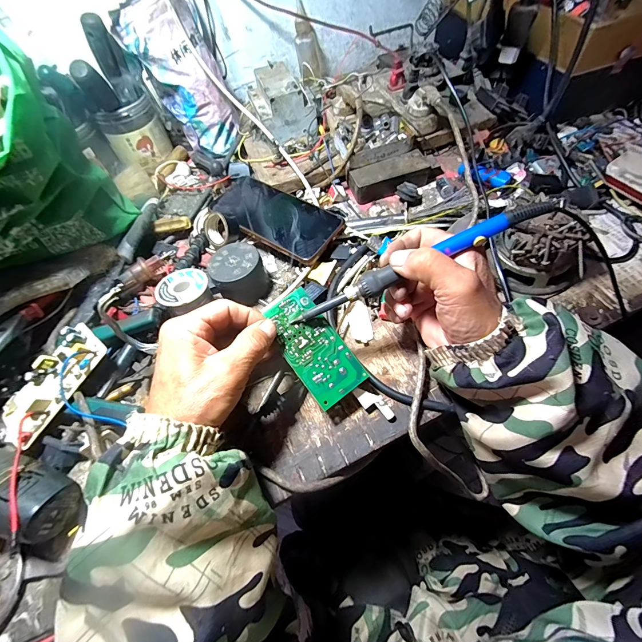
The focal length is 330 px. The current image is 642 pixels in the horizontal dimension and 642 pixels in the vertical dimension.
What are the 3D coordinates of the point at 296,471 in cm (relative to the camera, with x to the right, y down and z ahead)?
(-2.1, 13.2, 28.6)

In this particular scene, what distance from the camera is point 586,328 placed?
0.852 feet

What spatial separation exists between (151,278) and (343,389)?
26.8cm

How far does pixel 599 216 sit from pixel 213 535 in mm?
526

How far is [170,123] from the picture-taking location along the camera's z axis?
1.627ft

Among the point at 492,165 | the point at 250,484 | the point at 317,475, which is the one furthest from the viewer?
the point at 492,165

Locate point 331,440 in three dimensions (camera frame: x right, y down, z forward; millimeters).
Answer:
(9, 108, 296)

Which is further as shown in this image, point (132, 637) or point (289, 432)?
point (289, 432)

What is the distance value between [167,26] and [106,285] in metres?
0.317

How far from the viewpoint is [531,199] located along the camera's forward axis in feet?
1.126

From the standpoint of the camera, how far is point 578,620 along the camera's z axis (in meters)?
0.272

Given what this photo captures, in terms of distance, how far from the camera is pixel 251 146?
0.494 m

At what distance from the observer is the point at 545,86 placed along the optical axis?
0.452m

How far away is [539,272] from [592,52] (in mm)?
479

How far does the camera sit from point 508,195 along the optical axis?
0.427 meters

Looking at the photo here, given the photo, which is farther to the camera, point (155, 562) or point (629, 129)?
point (629, 129)

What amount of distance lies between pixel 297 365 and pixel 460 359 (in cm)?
13.5

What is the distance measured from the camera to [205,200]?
0.463m

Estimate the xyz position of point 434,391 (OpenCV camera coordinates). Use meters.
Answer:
(0.106, 0.066, 0.309)

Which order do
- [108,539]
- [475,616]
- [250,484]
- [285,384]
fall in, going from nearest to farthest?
[108,539]
[250,484]
[285,384]
[475,616]

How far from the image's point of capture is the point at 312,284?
0.367 m

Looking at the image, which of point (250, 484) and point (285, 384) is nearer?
point (250, 484)

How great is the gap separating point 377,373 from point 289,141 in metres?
0.367
